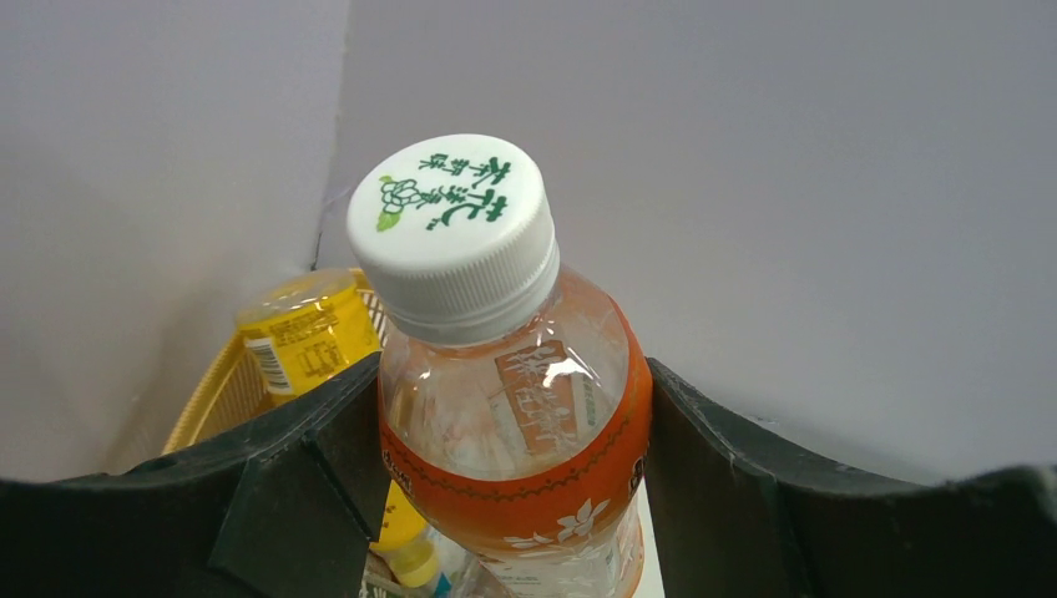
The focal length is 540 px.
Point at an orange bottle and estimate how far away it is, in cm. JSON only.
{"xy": [515, 383], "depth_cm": 10.4}
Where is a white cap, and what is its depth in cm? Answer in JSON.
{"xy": [449, 211], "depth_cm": 9.0}
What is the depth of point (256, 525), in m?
0.071
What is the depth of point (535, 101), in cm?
48.6
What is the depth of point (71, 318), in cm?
23.5
